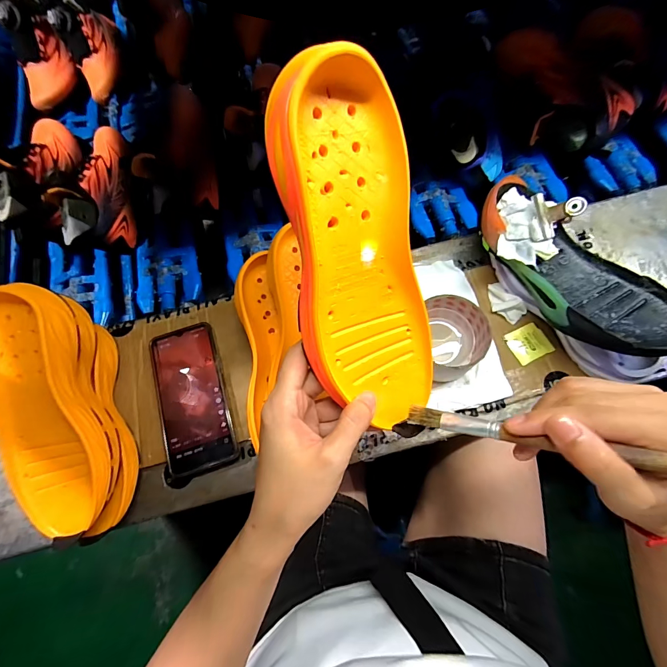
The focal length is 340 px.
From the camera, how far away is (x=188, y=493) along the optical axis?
376 mm

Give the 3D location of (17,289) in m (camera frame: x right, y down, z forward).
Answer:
(-0.291, -0.040, 0.314)

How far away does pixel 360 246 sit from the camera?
0.725 feet

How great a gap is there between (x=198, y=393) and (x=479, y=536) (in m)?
0.369

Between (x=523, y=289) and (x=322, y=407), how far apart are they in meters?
0.282

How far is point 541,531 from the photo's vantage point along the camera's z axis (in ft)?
1.369

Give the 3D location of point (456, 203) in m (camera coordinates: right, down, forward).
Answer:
(0.186, -0.196, 0.516)

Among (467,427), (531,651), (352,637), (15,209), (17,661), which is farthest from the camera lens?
(17,661)

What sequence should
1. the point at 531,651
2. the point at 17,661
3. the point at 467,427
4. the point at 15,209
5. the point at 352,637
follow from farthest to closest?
1. the point at 17,661
2. the point at 15,209
3. the point at 531,651
4. the point at 352,637
5. the point at 467,427

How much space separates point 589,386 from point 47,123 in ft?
2.644

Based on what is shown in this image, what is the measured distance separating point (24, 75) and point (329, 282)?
31.43 inches

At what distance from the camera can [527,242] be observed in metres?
0.386

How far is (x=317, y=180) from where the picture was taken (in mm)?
199

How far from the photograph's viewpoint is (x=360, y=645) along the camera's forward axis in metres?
0.306

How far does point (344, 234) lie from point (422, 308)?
0.261 ft

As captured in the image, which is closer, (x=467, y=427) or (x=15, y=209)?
(x=467, y=427)

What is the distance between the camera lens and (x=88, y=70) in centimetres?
61.6

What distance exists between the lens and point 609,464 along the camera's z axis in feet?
0.586

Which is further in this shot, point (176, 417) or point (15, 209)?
point (15, 209)

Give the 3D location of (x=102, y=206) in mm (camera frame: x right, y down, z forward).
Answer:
(-337, -185, 498)

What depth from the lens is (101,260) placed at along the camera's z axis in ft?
1.763

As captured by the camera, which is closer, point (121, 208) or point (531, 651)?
point (531, 651)

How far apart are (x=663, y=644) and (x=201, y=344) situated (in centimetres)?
47.9
